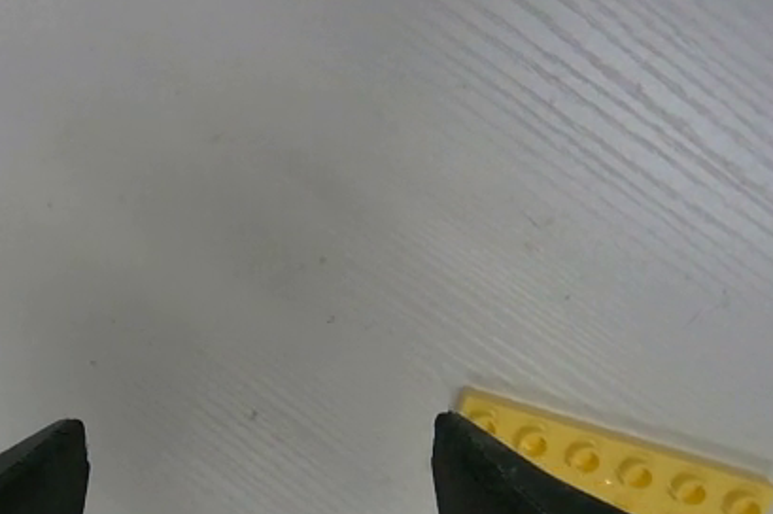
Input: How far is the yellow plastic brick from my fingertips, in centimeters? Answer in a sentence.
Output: The separation between the fingertips and the yellow plastic brick measures 15.3 cm.
